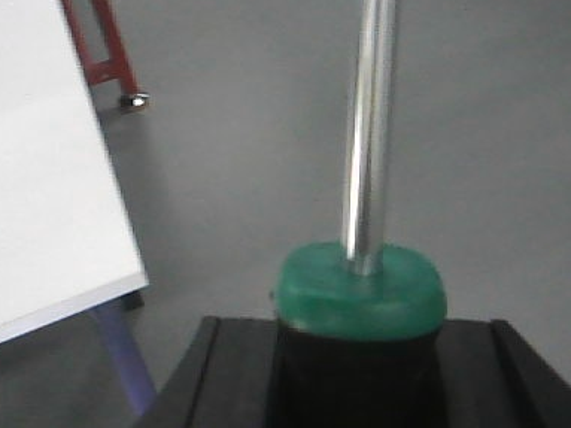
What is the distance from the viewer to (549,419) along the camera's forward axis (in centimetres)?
8.4

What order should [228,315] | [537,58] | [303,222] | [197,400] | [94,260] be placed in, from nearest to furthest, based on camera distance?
[197,400], [94,260], [228,315], [303,222], [537,58]

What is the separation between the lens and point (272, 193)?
171.4cm

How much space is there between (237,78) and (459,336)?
1.977 meters

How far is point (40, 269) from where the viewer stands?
2.189 feet

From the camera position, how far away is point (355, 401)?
0.322 feet

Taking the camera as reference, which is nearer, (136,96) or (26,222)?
(26,222)

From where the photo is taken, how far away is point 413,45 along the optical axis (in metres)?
2.052

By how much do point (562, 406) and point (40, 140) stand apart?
2.539 ft

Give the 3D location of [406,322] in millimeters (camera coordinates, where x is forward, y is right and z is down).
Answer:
(93, 15, 14)

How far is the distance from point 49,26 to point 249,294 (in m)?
0.725

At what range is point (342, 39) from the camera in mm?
2107

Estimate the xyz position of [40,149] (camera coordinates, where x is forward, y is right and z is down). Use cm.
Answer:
(79.0, -24.9, -6.7)

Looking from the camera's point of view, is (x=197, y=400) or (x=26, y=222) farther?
(x=26, y=222)

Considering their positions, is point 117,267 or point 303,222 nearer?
point 117,267

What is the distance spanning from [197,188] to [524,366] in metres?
1.681

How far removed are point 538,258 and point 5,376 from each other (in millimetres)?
1063

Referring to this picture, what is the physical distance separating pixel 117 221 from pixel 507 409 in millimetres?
633

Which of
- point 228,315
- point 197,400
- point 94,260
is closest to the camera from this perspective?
point 197,400

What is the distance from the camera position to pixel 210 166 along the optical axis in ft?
5.921

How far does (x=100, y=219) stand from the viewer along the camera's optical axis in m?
0.702

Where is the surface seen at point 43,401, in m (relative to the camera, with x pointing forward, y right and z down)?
(1.429, -0.436, 0.341)

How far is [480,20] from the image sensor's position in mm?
2098
